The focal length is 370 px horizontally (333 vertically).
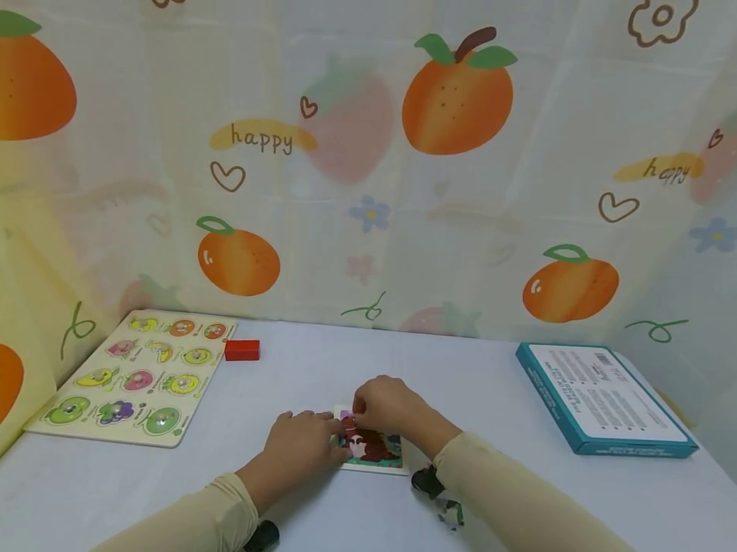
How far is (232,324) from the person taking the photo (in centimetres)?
73.5

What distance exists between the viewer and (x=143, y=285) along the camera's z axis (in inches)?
27.74

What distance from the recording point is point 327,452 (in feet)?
1.51

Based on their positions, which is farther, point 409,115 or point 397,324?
point 397,324

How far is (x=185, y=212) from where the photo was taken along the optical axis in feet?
2.02

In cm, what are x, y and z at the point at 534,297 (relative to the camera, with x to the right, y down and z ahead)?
(31.1, 4.6, 73.8)

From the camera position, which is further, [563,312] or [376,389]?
[563,312]

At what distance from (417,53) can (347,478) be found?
61.9cm

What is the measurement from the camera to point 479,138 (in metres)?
0.56

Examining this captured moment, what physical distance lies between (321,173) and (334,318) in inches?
13.11

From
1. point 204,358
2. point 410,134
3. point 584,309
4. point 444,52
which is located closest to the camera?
point 444,52

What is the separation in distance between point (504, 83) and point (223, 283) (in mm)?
581

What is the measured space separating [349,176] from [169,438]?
0.50 metres

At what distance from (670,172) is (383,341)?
1.799ft

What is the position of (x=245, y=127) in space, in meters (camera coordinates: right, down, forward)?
(-0.178, -0.238, 0.520)

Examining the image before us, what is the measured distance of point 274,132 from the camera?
524mm

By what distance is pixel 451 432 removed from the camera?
0.46 metres

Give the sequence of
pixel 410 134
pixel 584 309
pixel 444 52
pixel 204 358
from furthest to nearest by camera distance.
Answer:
pixel 584 309 > pixel 204 358 > pixel 410 134 > pixel 444 52

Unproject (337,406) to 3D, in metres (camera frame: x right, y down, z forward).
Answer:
(-0.052, 0.236, 0.601)

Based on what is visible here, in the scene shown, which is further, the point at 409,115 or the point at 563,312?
the point at 563,312

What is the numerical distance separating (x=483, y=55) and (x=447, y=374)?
1.858 feet

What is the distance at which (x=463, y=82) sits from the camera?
510 millimetres

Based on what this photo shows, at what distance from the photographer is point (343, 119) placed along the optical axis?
0.53 m
